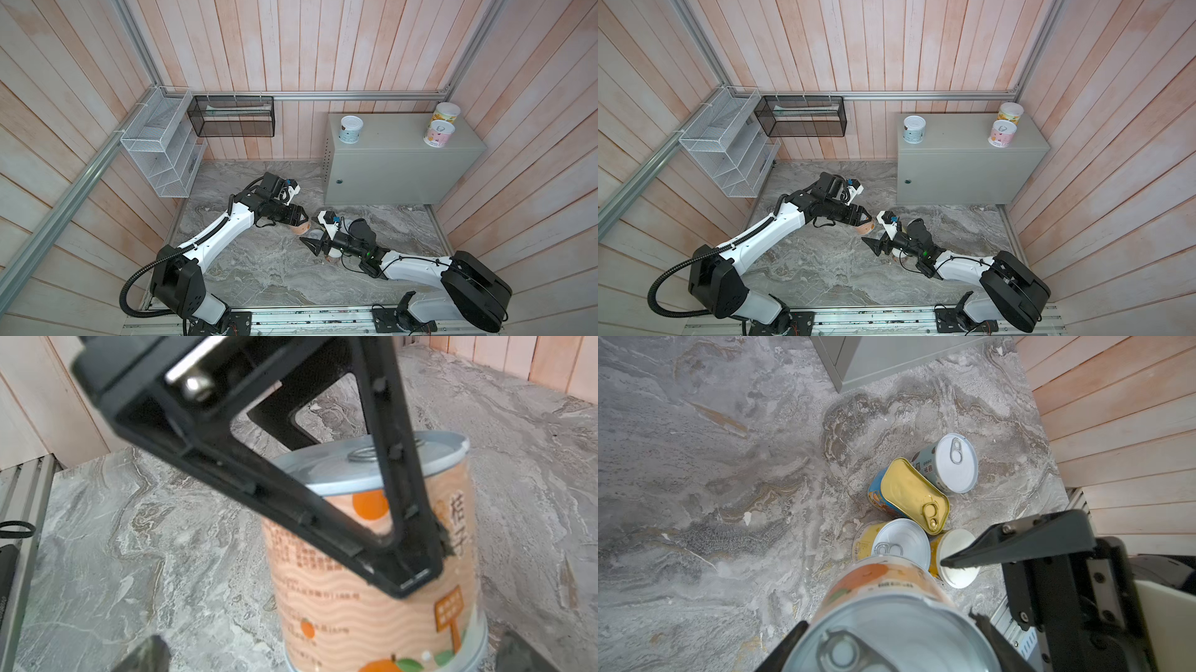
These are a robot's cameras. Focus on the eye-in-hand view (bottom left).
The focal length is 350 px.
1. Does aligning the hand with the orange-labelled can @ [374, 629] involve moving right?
yes
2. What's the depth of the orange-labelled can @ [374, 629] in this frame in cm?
9.4 cm
